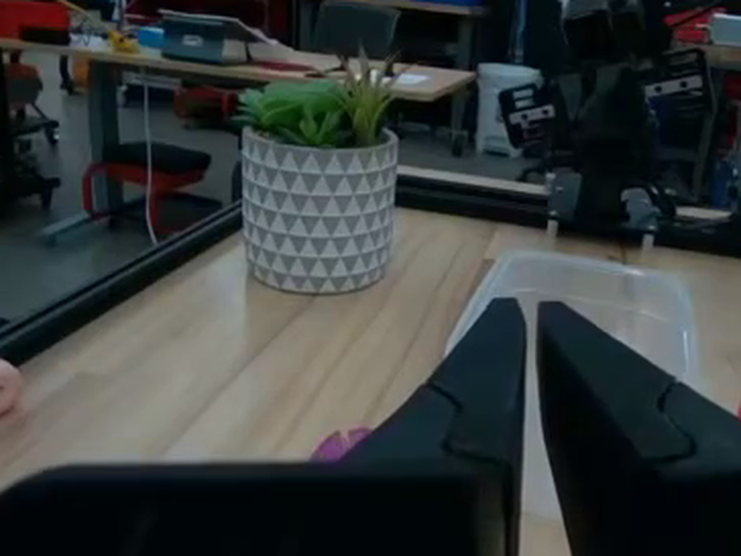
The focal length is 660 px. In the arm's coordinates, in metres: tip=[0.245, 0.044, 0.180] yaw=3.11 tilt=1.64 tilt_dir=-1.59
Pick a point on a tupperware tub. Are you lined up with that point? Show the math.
Tupperware tub: at (636, 300)
Spot straight below the gripper: below the image
Gap right in the image ≈ 0.115 m
Gap up in the image ≈ 0.320 m
Image right, in the arm's axes = (cos(yaw), sin(yaw)) = (cos(3.11), sin(3.11)) = (-1.000, 0.032)
Image up, in the arm's axes = (-sin(yaw), cos(yaw)) = (-0.032, -1.000)
Move = gap right · image right + gap up · image up = 0.115 · (-1.000, 0.032) + 0.320 · (-0.032, -1.000) = (-0.125, -0.316) m
Target = tip + move = (0.245, 0.044) + (-0.125, -0.316) = (0.120, -0.272) m
Length of the move = √((-0.125)² + (-0.316)²) = 0.340 m
Lined up (within 0.02 m)? 0.340 ≥ 0.02, so no
